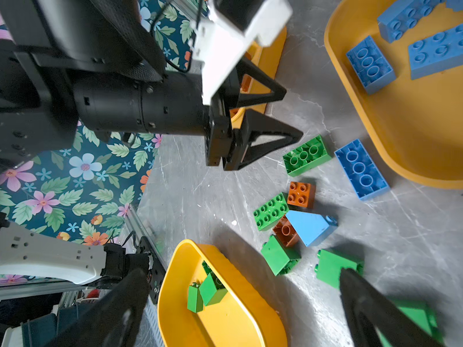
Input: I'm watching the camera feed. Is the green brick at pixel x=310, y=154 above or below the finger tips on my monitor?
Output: above
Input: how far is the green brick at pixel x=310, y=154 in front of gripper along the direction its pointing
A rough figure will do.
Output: about 0.20 m
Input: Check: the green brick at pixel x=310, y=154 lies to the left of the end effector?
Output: no
